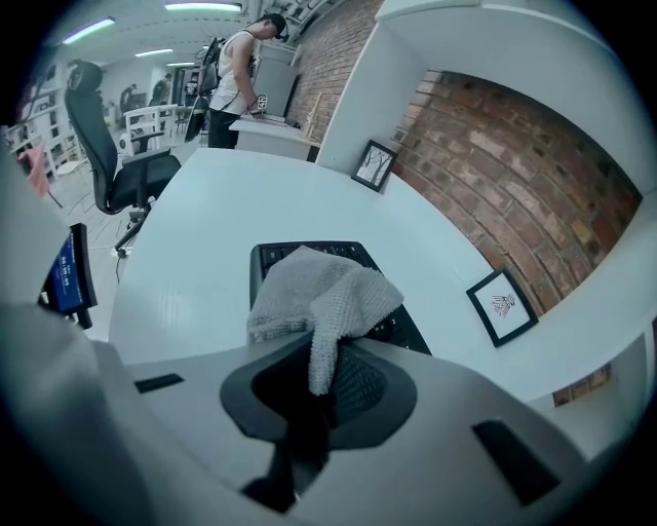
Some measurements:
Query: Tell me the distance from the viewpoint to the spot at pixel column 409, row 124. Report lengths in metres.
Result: 0.461 m
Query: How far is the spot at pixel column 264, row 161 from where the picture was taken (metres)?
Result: 0.353 m
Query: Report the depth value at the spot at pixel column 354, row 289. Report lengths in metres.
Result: 0.106 m
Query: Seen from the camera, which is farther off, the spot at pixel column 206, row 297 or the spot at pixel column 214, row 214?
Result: The spot at pixel column 214, row 214
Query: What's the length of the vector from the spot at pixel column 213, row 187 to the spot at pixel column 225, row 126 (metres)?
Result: 1.232 m
